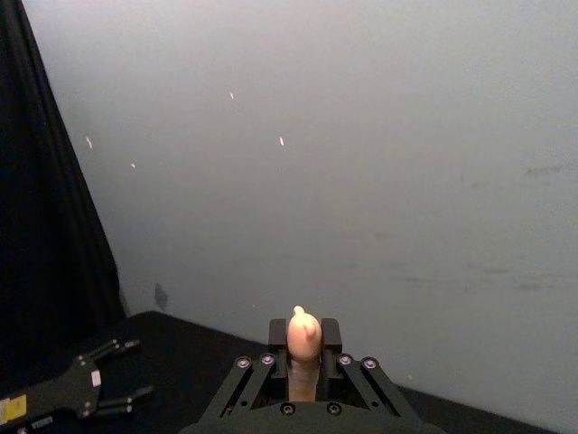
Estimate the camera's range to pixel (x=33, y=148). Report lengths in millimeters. around 898mm
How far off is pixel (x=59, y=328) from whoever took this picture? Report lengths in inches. around 36.7in
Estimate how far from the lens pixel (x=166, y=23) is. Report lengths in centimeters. around 58.5cm
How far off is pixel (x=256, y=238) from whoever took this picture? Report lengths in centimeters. around 59.9cm
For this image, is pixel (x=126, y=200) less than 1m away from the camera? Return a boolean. true
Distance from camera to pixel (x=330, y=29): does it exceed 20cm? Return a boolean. true
